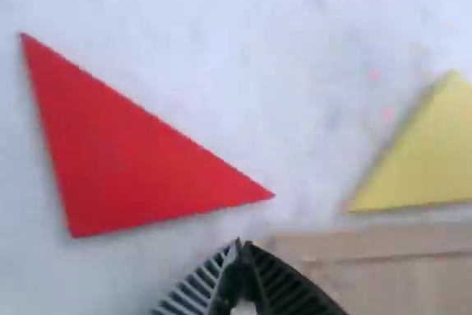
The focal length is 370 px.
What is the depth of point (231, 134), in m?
0.134
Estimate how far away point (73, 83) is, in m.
0.119
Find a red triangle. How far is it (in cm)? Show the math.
Location: (124, 158)
Edges: (70, 233), (148, 113)
Size in the image = sqrt((148 - 70)^2 + (233 - 113)^2) = 143 px
Real size ≈ 4.5 cm
Depth = focal length * real size / size in the image = 370 * 4.5 / 143 = 11.6 cm
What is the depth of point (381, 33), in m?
0.147
